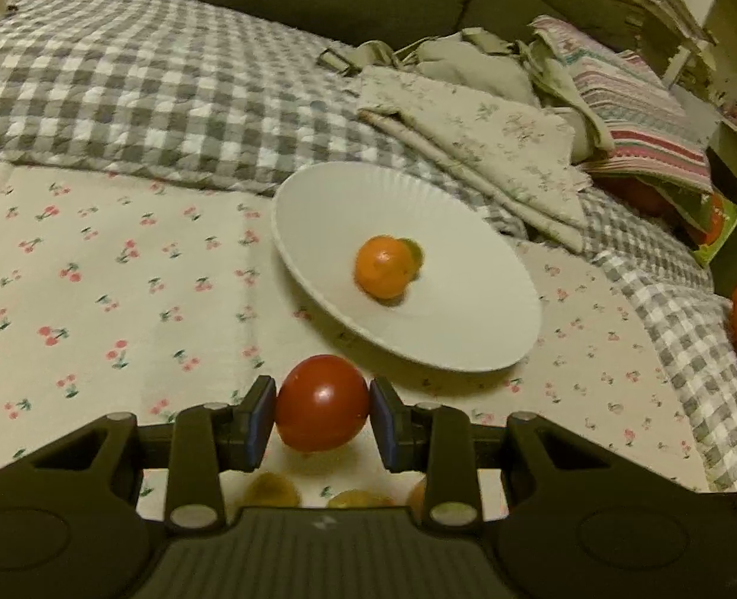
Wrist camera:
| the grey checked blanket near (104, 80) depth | 28.0 centimeters |
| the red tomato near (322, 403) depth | 14.6 centimeters |
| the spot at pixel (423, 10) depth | 70.2 centimeters |
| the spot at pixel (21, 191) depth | 24.4 centimeters |
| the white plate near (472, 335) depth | 30.6 centimeters |
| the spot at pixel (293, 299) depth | 28.3 centimeters |
